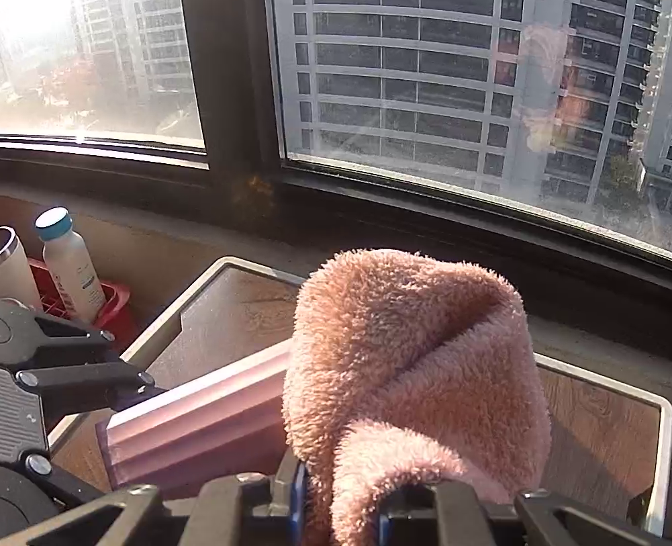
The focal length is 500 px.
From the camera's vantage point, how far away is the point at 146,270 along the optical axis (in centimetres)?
55.6

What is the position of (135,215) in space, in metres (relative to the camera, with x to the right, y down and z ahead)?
(-0.233, -0.072, 0.551)

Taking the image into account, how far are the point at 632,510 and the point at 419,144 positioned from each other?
13.64 inches

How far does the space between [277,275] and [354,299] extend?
291 mm

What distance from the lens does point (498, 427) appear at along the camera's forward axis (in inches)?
5.42

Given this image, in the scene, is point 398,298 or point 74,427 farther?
point 74,427

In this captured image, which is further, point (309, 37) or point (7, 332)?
point (309, 37)

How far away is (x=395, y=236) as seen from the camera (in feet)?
1.455

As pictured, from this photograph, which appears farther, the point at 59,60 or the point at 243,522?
the point at 59,60

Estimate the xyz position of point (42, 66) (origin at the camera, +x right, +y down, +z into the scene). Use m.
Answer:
(-0.419, -0.314, 0.591)

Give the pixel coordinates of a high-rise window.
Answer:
(485, 50)

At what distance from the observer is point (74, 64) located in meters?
0.565

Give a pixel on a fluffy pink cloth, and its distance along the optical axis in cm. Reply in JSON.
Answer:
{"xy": [411, 365], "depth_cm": 13.5}

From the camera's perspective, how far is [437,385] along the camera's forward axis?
0.435ft

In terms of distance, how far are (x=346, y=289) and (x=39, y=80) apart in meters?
0.708

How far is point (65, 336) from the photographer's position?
0.583 ft

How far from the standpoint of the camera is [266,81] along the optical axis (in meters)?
0.437

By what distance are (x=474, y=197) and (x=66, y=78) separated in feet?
1.831

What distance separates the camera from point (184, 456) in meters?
0.158
